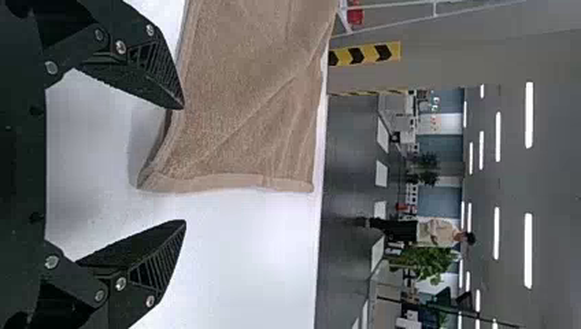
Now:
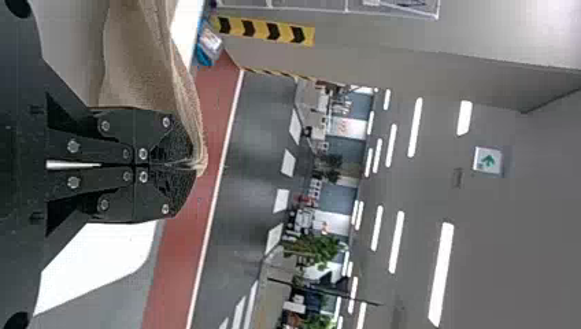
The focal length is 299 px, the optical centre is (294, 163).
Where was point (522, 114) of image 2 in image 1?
out of view
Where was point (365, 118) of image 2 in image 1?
[458, 110]
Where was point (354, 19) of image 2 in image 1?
[441, 23]
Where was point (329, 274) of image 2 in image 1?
[447, 291]
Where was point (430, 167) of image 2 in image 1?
[561, 158]
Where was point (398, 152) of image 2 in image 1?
[508, 144]
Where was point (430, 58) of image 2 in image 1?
[553, 40]
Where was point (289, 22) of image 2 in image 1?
[373, 42]
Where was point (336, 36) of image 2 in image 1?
[426, 44]
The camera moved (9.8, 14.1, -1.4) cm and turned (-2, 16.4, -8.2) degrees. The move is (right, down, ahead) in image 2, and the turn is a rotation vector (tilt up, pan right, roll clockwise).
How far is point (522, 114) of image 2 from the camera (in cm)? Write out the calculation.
Same point in image 1: out of view, so can't triangulate
Estimated depth ~ 266.4 cm
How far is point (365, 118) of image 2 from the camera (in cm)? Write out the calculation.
Same point in image 1: (458, 110)
Lens distortion: small
Corrected for the turn = (458, 110) rotated by (2, -16.4, 8.2) degrees = (366, 121)
Parallax in y = 121 - 118 = 3 px, too small to triangulate
Estimated depth ~ 1371.8 cm
